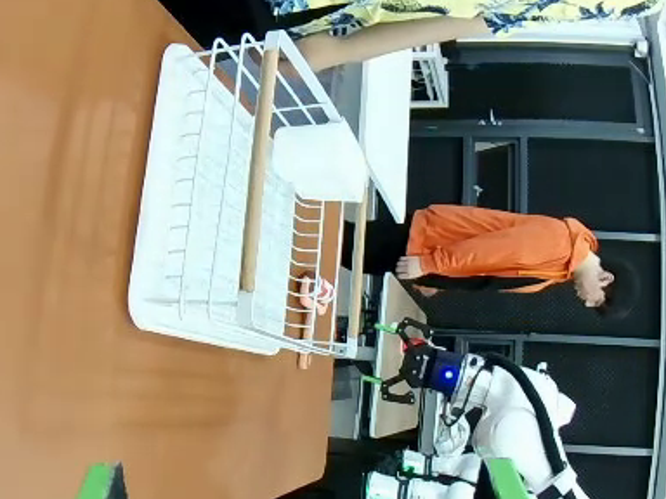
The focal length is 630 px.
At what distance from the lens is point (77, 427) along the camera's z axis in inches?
19.64

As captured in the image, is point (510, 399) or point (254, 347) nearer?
point (254, 347)

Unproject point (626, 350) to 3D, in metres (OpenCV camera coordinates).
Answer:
(1.487, 0.484, 2.908)

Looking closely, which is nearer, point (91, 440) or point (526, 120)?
point (91, 440)

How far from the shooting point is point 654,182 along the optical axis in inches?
120.70

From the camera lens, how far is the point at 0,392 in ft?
1.35

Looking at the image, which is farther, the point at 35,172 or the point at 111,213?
the point at 111,213

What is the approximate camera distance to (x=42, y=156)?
1.508ft

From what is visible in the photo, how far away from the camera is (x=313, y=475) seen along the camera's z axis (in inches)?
46.76

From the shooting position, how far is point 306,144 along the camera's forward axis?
91.2cm

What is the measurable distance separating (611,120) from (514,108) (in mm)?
553

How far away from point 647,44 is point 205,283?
11.336ft

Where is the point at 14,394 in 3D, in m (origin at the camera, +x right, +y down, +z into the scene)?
(-0.241, 0.107, 0.426)

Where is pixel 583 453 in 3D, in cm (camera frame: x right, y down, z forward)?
(125.9, 98.6, 284.4)

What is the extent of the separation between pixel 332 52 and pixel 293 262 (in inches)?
13.45

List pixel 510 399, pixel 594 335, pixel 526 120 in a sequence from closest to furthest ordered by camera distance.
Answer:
1. pixel 510 399
2. pixel 594 335
3. pixel 526 120

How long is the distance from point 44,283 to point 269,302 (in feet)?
1.65

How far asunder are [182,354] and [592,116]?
3140 mm

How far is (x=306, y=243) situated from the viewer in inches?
43.85

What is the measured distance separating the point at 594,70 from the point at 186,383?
333.5cm

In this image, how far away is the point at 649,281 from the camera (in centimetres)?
294.9

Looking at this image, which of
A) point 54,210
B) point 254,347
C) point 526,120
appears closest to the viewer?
point 54,210

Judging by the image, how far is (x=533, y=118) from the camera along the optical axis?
333.3cm
